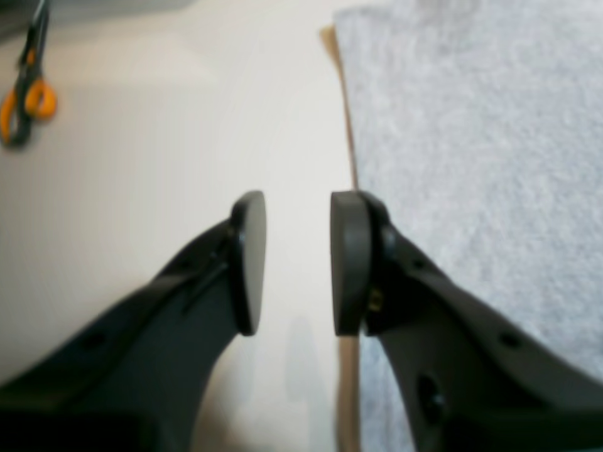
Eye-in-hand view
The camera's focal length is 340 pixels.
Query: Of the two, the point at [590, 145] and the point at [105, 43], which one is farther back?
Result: point at [105, 43]
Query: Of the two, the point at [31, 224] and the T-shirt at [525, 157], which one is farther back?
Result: point at [31, 224]
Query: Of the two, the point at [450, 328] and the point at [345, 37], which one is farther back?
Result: point at [345, 37]
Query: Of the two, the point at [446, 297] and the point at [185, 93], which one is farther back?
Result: point at [185, 93]
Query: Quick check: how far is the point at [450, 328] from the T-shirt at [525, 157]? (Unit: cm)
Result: 18.6
